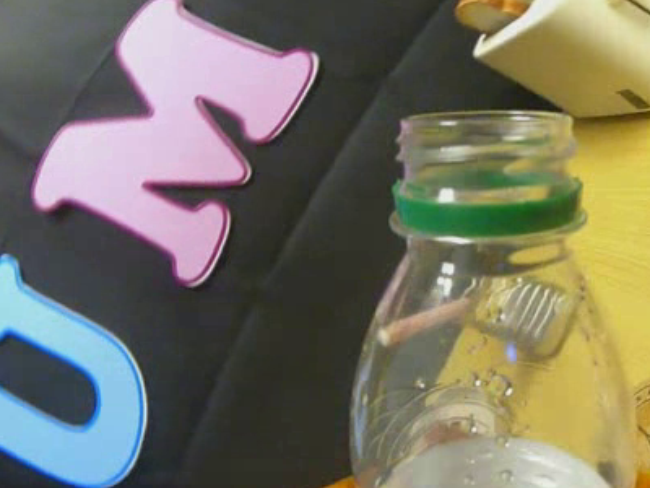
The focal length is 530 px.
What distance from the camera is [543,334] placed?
3.18 inches

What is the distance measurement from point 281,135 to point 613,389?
61.0cm

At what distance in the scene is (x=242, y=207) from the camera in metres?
0.650

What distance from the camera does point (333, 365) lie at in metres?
0.653

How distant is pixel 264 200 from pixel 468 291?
58.0 cm

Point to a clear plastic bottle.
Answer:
[491, 417]

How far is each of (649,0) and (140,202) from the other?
59.8 centimetres

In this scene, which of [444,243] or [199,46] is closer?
[444,243]

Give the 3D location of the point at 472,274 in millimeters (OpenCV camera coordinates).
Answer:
(24, 6, 84)

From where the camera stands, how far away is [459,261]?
85mm

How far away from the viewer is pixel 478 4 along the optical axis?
1.373 feet

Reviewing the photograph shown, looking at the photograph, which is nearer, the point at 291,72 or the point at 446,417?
the point at 446,417

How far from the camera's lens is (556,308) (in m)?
0.081

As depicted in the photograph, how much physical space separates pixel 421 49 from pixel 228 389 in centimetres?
56.2

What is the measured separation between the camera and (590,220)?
46.5 centimetres

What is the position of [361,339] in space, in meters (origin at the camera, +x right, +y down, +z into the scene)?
(0.042, 0.134, 0.654)

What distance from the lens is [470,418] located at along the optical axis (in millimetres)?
83

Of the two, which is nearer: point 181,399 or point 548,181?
point 548,181

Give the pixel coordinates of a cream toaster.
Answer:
(597, 26)
